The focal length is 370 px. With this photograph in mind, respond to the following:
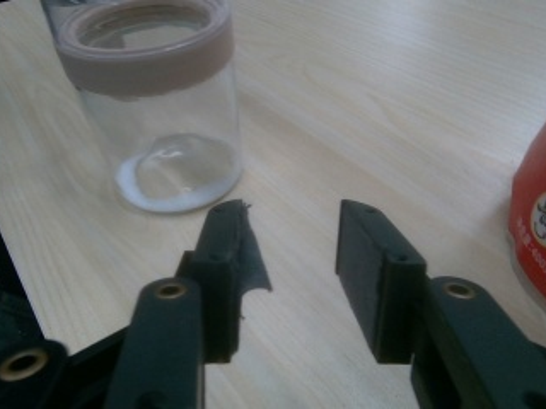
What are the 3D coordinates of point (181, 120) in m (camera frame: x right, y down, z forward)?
(-0.041, -0.038, 0.165)

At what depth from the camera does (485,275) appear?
18.1 centimetres

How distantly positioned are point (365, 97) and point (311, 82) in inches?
1.84

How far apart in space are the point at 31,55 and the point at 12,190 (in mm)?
193

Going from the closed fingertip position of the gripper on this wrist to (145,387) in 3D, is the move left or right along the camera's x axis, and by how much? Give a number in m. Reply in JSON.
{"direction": "left", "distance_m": 0.021}

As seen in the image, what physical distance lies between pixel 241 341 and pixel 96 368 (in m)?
0.10

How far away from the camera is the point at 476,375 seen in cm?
5.2

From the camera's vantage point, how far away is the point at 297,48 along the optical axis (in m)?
0.34

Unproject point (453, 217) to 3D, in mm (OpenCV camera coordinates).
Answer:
(98, 7, 206)

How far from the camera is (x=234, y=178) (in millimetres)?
217

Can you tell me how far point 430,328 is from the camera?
69 mm

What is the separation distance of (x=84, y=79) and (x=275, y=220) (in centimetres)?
11.4

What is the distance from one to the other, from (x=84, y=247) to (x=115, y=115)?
3.03 inches

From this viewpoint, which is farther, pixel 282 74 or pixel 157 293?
pixel 282 74

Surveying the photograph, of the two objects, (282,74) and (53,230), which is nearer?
(53,230)

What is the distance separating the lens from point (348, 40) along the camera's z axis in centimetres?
35.5

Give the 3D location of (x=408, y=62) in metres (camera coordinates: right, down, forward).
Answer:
(0.117, -0.123, 0.324)

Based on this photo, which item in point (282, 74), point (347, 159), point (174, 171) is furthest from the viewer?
point (282, 74)

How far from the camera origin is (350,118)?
269 millimetres

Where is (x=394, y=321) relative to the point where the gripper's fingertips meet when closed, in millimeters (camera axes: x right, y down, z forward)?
(21, 17, -36)

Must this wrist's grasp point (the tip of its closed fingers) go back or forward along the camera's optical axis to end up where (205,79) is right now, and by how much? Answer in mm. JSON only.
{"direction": "forward", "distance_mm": 43}

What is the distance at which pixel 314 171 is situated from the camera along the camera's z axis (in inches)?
9.09

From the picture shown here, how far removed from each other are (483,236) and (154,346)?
7.52 inches

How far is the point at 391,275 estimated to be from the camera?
0.07 meters

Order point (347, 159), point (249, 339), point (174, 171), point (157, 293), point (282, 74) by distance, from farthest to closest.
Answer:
point (282, 74) > point (347, 159) > point (174, 171) > point (249, 339) > point (157, 293)

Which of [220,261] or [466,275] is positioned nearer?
[220,261]

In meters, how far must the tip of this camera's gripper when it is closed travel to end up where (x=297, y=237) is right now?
0.09
